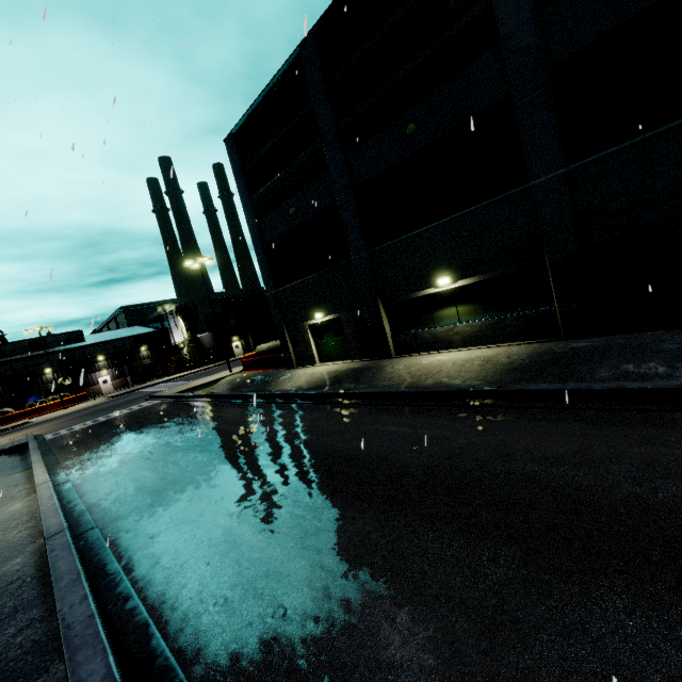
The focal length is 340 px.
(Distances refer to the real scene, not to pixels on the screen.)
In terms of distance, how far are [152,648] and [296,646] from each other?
152 cm

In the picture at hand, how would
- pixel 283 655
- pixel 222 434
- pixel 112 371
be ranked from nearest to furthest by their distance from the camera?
pixel 283 655 < pixel 222 434 < pixel 112 371

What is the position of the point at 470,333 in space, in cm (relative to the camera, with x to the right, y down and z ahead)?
(513, -32, 1352)

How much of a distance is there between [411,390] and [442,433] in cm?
257

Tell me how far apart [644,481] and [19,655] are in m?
7.74

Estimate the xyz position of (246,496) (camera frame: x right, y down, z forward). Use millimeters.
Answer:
(-1737, 2856, 6281)

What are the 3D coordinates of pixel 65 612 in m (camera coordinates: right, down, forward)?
(-3.17, 3.12, 3.92)

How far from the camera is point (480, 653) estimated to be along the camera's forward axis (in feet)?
8.63

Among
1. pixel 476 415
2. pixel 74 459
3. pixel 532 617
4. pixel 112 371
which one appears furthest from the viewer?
pixel 112 371

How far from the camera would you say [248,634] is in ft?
11.0

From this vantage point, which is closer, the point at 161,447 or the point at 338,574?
the point at 338,574

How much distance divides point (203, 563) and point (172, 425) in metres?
11.4

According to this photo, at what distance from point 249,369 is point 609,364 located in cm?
2292

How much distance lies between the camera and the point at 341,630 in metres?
3.12

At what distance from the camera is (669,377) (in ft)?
22.8

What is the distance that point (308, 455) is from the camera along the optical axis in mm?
7426

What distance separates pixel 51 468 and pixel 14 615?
9.33 meters

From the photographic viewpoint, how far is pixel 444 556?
12.0 ft

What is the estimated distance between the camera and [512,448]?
18.1 feet

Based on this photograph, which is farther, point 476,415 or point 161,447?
point 161,447

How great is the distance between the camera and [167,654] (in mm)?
3264

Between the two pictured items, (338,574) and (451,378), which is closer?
(338,574)

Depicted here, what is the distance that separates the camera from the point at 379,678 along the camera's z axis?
2641mm
